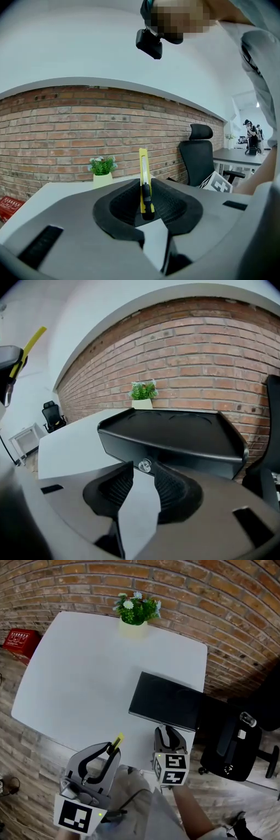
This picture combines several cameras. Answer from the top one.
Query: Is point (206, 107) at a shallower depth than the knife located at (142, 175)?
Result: No
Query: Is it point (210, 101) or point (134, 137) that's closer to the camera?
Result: Point (134, 137)
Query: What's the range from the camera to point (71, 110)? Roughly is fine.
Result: 0.49 m
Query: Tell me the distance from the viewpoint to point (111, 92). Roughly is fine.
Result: 0.59 m
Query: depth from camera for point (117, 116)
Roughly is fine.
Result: 0.62 m
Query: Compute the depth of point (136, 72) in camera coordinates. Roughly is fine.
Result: 0.51 m
